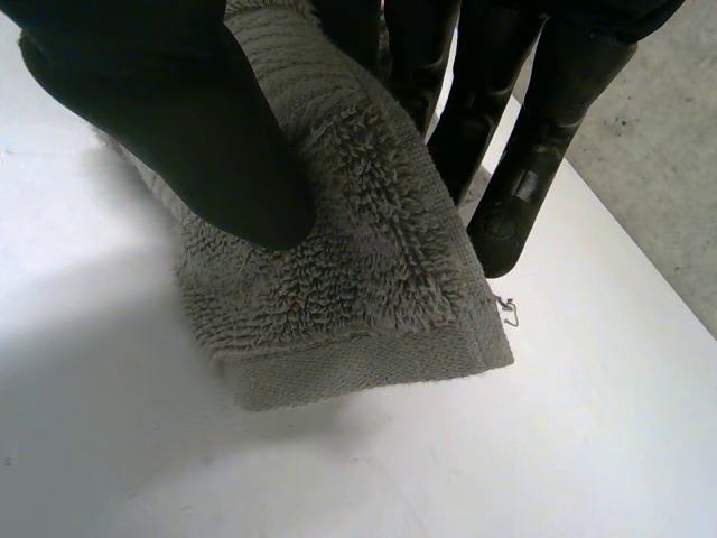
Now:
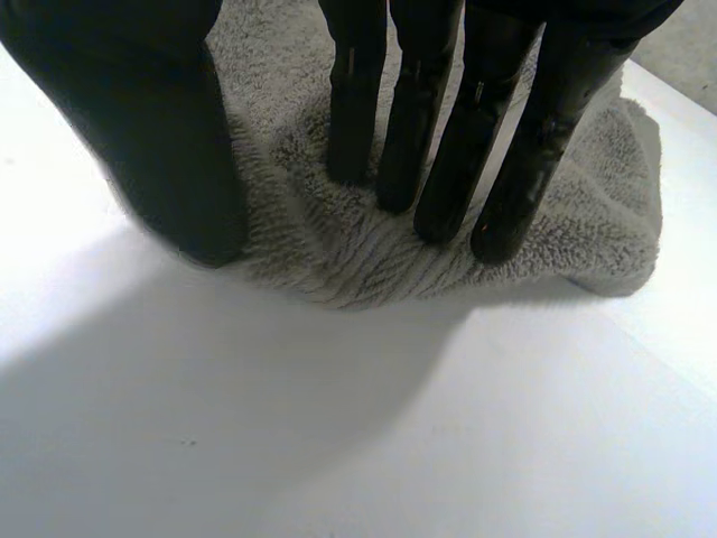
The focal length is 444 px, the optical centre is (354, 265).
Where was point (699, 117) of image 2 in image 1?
[664, 297]
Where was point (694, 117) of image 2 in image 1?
[659, 296]
